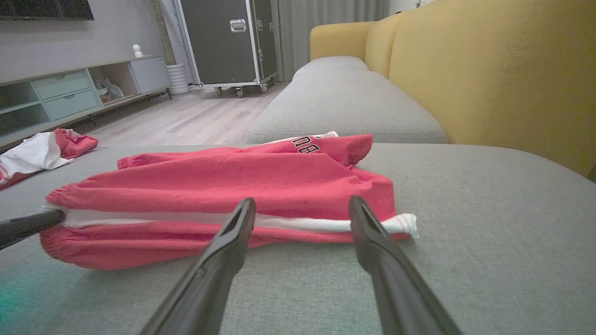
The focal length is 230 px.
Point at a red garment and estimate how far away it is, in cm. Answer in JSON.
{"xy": [224, 182], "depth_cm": 22.2}
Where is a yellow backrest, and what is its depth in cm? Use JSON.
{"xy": [488, 70], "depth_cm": 48.2}
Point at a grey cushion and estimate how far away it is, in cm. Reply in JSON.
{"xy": [465, 224], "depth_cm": 22.6}
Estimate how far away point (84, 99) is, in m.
1.811
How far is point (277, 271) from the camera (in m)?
0.192
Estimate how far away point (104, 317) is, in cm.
17.0
